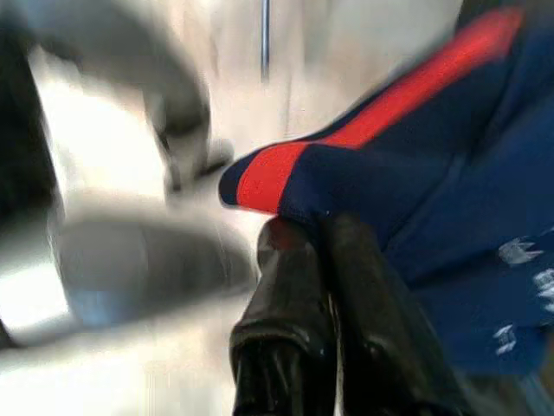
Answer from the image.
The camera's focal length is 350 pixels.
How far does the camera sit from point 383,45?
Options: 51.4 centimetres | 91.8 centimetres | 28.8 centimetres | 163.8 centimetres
91.8 centimetres
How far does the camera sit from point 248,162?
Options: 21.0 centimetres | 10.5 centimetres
10.5 centimetres
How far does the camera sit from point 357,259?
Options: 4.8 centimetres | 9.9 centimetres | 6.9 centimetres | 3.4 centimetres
6.9 centimetres
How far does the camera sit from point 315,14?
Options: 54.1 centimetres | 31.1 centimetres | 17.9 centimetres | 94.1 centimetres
94.1 centimetres
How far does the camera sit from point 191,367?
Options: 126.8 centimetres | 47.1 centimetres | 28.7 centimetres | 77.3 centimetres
77.3 centimetres
